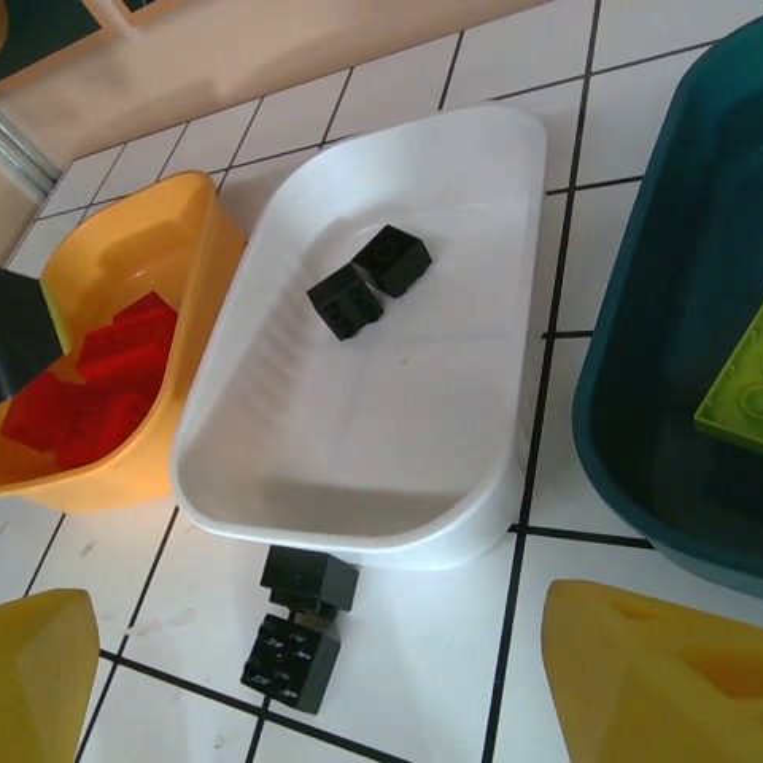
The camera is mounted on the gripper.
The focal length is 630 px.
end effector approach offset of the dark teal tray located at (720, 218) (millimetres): 225
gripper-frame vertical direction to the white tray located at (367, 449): down
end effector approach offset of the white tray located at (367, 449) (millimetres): 208
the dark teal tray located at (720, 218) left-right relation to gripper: right
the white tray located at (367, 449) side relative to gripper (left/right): right
